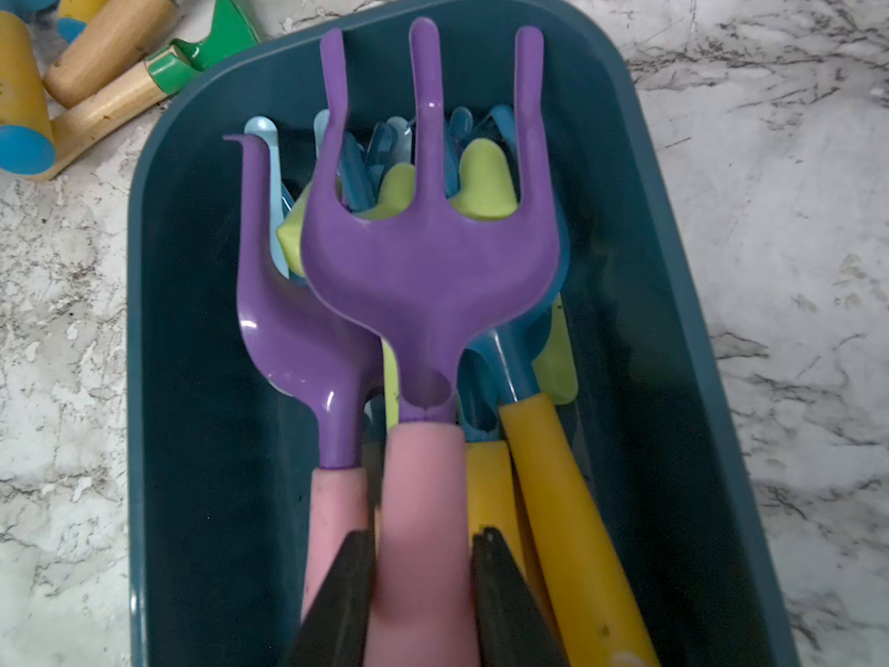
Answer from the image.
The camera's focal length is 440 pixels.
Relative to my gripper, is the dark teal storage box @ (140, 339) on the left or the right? left
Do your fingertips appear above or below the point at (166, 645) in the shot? above
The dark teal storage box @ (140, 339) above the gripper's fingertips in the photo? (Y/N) Y
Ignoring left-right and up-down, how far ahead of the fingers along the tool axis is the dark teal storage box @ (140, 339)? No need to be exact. 6 cm
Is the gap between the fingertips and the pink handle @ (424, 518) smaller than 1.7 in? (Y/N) Y
